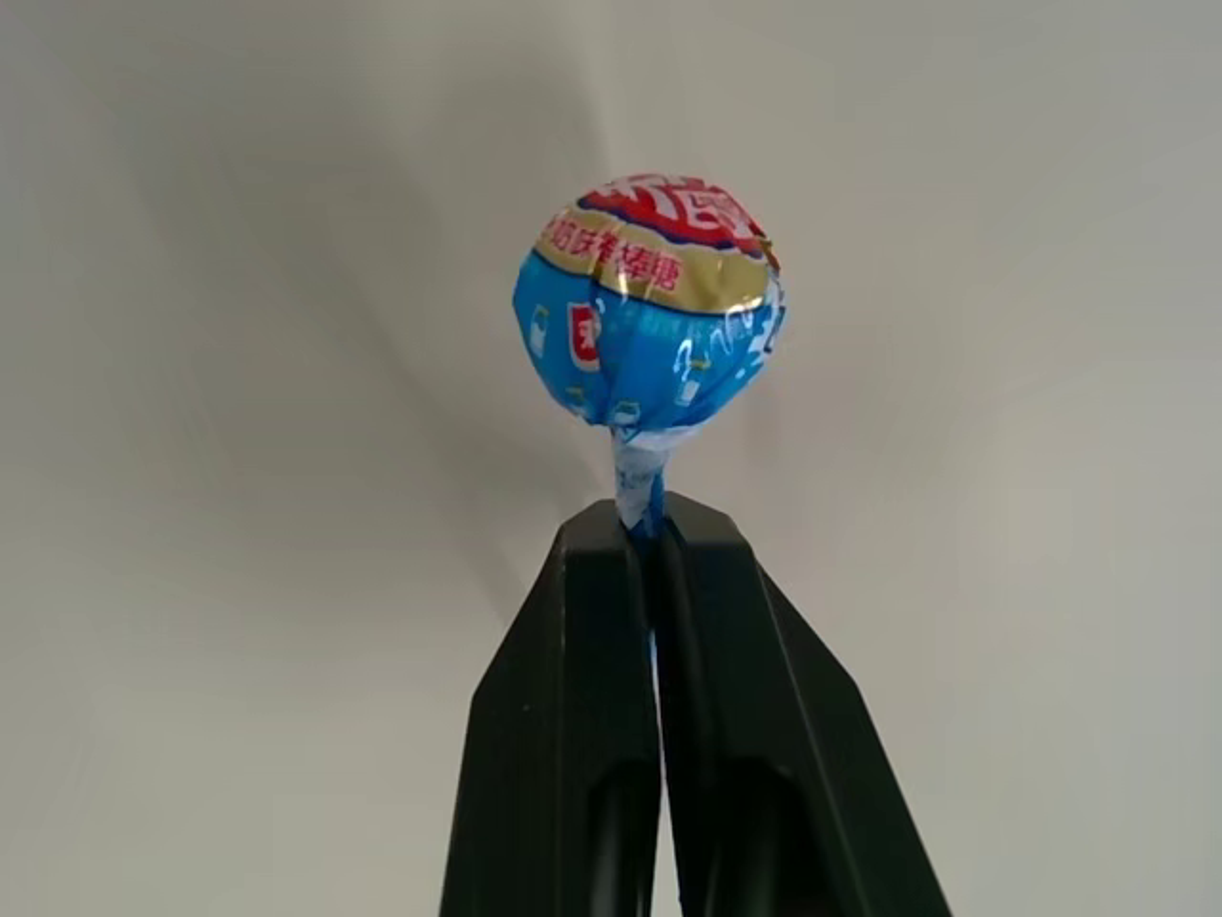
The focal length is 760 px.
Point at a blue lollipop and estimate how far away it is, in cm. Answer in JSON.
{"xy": [650, 308], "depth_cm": 7.2}
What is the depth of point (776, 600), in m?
0.074
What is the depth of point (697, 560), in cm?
7.7
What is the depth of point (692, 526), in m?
0.084
